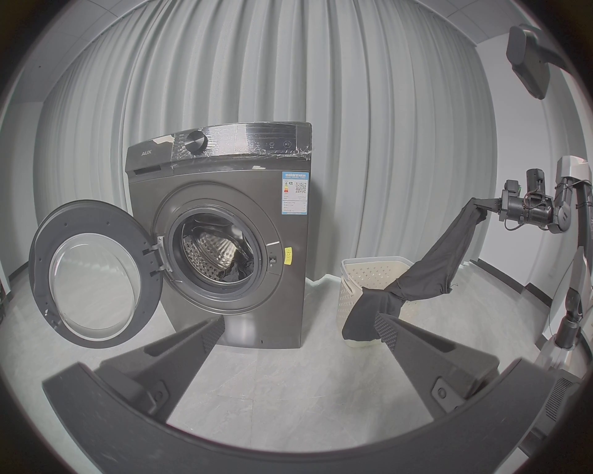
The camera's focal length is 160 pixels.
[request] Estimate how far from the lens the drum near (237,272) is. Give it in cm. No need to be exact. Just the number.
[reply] 66
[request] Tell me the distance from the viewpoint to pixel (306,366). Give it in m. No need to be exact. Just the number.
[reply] 0.56
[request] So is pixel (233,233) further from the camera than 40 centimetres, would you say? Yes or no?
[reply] yes
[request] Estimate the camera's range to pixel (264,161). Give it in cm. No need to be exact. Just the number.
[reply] 37
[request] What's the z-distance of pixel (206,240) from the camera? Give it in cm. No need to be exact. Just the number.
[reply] 76
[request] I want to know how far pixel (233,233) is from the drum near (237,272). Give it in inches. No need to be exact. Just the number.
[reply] 7
